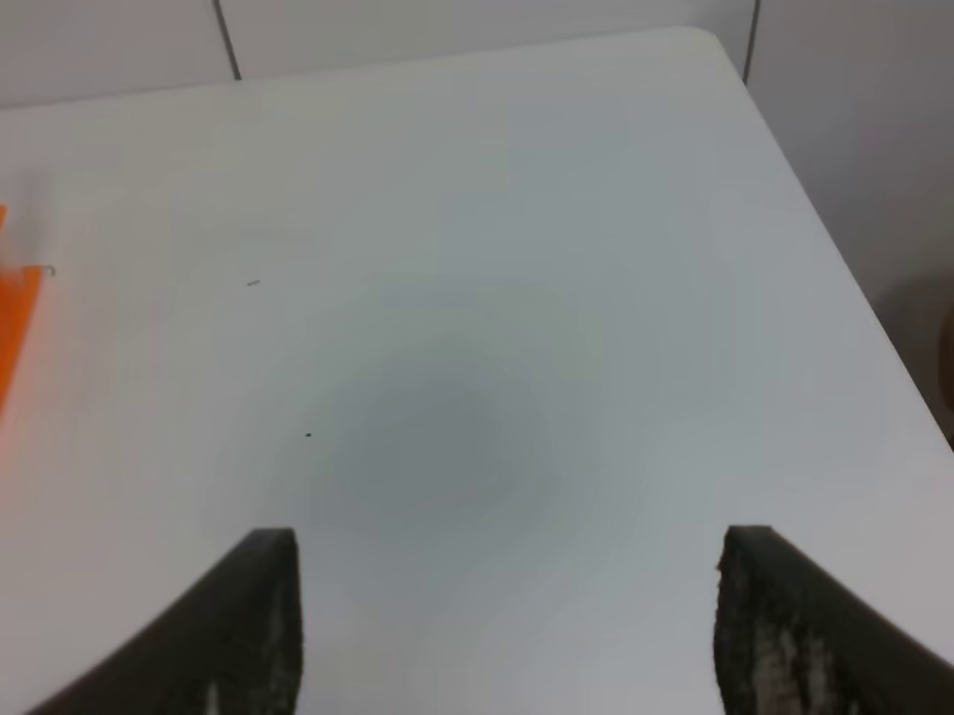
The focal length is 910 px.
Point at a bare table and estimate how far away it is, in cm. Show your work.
Pixel: (477, 298)
Edge pixels: (29, 373), (905, 373)
Apparent span = 905 - 29 = 876 px
Actual span ~ 46.5 cm
Distance from the camera = focal length * actual span / apparent span = 910 * 46.5 / 876 = 48.3 cm
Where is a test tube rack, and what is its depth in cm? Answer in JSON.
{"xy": [12, 343], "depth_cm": 51.3}
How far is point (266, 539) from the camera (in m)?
0.111
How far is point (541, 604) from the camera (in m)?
0.388
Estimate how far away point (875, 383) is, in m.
0.460
